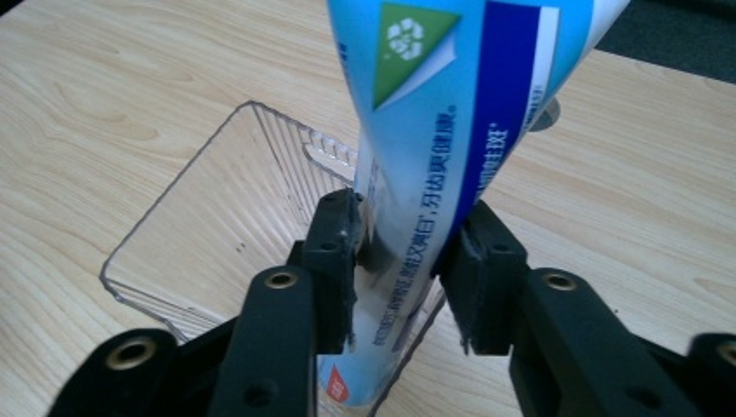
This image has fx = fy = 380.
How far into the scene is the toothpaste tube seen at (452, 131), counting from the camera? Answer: Roughly 2.5 inches.
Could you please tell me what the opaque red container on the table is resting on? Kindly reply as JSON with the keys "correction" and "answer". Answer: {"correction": "The container is clear and see-through, not opaque red.", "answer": "It is resting on a light wood-grain surface."}
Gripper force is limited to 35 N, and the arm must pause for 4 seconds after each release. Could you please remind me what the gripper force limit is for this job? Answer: The gripper force limit is 35 N.
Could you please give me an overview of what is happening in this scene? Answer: A black two-fingered gripper is holding a mostly blue and white tube with Chinese text printed on it. The tube's lower end is at a clear, ribbed plastic container standing on a light wood-grain surface.
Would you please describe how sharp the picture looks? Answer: Slightly soft and grainy.
